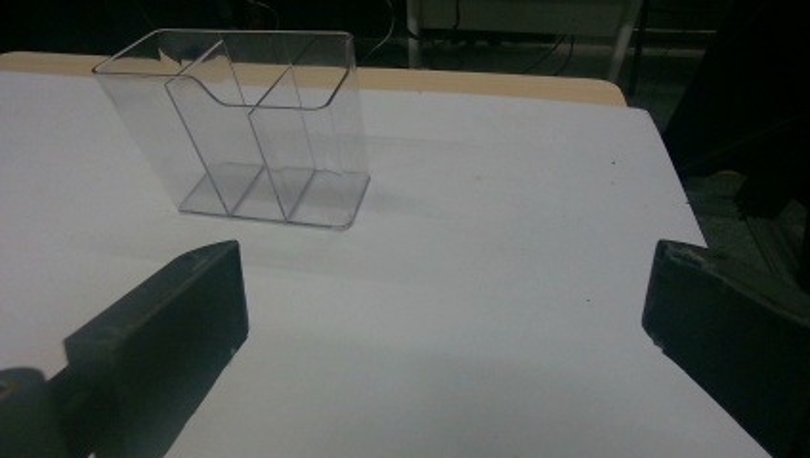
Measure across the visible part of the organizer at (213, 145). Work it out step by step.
Actual span ≈ 11.5 cm
Opposite edges: (230, 216), (233, 31)
Span in the image = √((233 − 230)² + (216 − 31)²) = 185 px
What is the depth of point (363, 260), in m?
0.247
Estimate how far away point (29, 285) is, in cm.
24.6
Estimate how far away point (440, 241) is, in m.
0.254
